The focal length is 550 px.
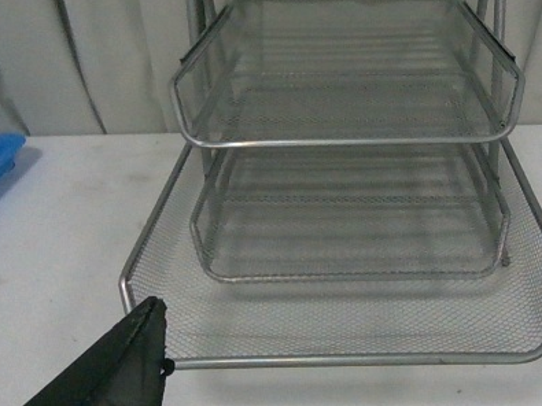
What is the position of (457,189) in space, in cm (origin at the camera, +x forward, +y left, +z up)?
(60.7, -21.3, 1.5)

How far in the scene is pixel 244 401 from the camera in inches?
15.99

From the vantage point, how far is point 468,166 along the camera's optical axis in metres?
0.55

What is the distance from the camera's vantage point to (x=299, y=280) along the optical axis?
503 mm

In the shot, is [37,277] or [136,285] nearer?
[136,285]

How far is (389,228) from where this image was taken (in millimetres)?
562

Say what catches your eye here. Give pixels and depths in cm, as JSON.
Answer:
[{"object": "rack", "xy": [343, 360], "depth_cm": 31.5}]

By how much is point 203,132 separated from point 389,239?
0.23 metres

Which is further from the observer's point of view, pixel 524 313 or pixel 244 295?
pixel 244 295

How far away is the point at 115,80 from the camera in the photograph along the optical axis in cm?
72.7

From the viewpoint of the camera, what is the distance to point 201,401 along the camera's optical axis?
16.15 inches

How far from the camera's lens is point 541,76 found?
675mm

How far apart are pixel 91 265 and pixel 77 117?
29.7cm

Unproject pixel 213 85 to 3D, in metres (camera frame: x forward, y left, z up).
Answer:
(0.500, 0.052, 0.107)

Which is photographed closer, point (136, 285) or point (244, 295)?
point (136, 285)

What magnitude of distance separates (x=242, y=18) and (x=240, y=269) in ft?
1.00

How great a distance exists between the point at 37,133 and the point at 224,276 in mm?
433

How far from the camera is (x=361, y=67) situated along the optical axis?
67.5 cm
